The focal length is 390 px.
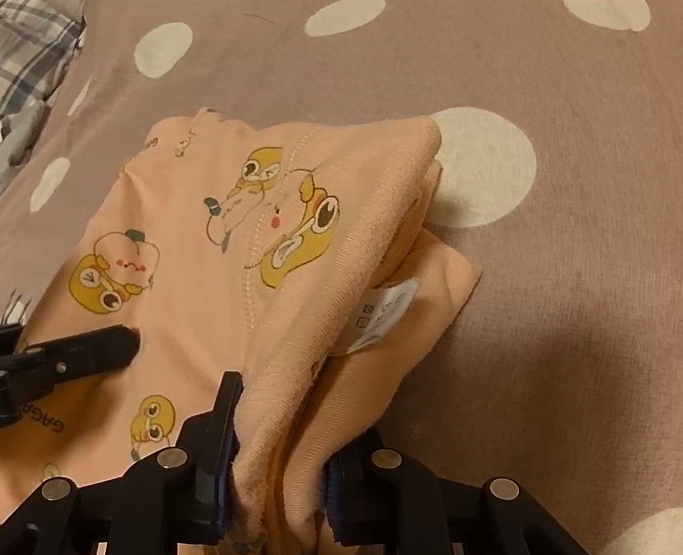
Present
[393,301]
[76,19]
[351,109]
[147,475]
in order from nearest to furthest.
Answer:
[147,475] → [393,301] → [351,109] → [76,19]

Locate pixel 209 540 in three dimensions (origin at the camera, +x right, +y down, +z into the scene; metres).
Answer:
(-0.023, 0.050, 0.059)

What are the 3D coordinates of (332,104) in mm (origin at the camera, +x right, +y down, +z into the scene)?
(-3, -99, 209)

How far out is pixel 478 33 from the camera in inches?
7.93

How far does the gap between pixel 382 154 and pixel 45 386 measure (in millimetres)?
147

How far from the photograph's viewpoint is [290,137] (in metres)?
0.140

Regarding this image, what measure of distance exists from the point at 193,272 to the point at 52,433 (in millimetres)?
101

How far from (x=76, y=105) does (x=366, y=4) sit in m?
0.396

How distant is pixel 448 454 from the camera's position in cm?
10.9

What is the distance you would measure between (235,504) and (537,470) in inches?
3.45

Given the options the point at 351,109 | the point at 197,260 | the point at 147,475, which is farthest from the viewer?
the point at 351,109

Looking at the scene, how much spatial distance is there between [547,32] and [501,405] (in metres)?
0.220

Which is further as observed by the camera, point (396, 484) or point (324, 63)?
point (324, 63)

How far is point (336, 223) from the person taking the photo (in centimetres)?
10.0

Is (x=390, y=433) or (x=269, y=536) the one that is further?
(x=390, y=433)

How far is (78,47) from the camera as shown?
0.439m

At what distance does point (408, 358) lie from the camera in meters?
0.099

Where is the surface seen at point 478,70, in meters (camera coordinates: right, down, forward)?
(0.080, -0.114, 0.186)

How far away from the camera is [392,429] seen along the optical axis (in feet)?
0.388

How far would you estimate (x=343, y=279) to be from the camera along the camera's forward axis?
0.089m

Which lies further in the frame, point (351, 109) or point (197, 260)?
point (351, 109)

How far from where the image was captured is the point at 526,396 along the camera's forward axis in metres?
0.110

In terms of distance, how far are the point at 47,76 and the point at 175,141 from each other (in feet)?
2.204
